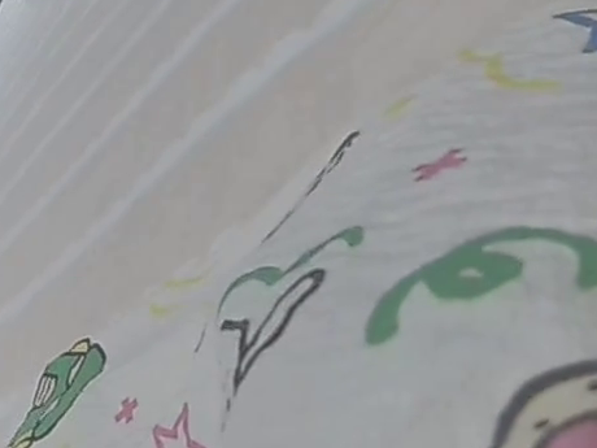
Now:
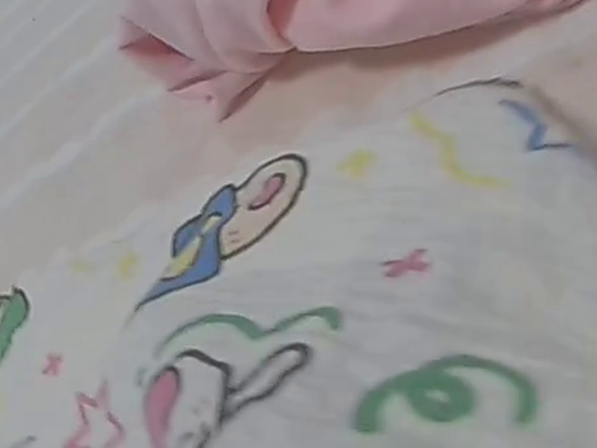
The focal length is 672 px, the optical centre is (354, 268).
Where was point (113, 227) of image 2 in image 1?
out of view
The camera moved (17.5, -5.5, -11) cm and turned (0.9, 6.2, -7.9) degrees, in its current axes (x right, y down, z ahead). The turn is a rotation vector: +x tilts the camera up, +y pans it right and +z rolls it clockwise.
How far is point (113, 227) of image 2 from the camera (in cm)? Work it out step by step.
Match in image 1: out of view, so can't triangulate
Depth by eye ~ 25.9 cm
